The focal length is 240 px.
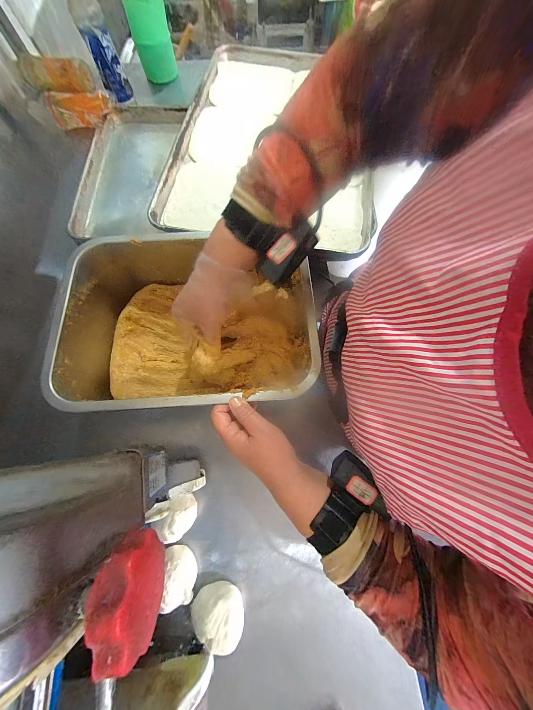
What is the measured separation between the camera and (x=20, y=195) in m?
0.59

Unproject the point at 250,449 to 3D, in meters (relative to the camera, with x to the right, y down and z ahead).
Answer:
(-0.017, 0.103, 0.261)

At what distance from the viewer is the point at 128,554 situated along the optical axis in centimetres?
10.6

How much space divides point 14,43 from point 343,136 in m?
1.08

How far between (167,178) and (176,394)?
423 millimetres

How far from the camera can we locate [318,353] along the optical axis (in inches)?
12.28

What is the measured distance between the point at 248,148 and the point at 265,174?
45.7cm

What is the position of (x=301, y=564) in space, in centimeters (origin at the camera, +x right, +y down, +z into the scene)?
(5.2, 31.3, 35.7)

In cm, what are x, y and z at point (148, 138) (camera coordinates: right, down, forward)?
(-28.4, -52.0, 57.4)

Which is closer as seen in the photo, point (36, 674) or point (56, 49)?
point (36, 674)

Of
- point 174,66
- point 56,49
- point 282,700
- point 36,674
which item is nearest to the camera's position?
point 36,674

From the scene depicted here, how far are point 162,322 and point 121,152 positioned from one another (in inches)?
17.19

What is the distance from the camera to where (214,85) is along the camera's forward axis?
1.877ft

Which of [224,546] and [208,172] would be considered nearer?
[224,546]

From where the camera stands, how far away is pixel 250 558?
0.36 m

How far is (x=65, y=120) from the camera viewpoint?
62.0cm

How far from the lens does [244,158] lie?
1.770ft

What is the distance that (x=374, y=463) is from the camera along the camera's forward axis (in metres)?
0.23

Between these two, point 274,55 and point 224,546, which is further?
point 274,55

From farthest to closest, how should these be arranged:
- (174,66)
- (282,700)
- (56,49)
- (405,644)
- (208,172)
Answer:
(56,49), (174,66), (208,172), (282,700), (405,644)

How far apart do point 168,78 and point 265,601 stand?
4.293 feet

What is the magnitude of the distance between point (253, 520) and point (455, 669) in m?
0.26

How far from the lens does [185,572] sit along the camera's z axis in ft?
1.11
